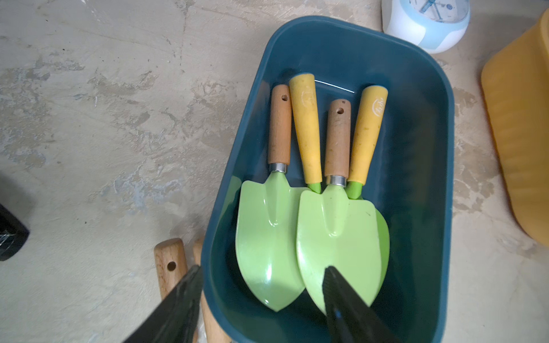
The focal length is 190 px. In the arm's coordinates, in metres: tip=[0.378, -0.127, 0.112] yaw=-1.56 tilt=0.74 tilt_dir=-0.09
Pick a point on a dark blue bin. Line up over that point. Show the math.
Dark blue bin: pixel (353, 57)
Spot straight below the gripper: (260, 256)
Offset right in the image ≈ 0.092 m
Offset up in the image ≈ 0.172 m
Image right, in the arm's axes = (cos(yaw), sin(yaw)) = (cos(-1.56), sin(-1.56)) = (0.011, -1.000)
Image up, in the arm's axes = (-sin(yaw), cos(yaw)) = (1.000, 0.011)
Move = offset right · image right + offset up · image up = 0.092 · (0.011, -1.000) + 0.172 · (1.000, 0.011) = (0.173, -0.090) m
Target = tip + move = (0.378, -0.127) + (0.173, -0.090) = (0.551, -0.217) m
Length of the move = √(0.173² + (-0.090)²) = 0.195 m
Lined up before the move (within 0.02 m)? 0.195 ≥ 0.02, so no
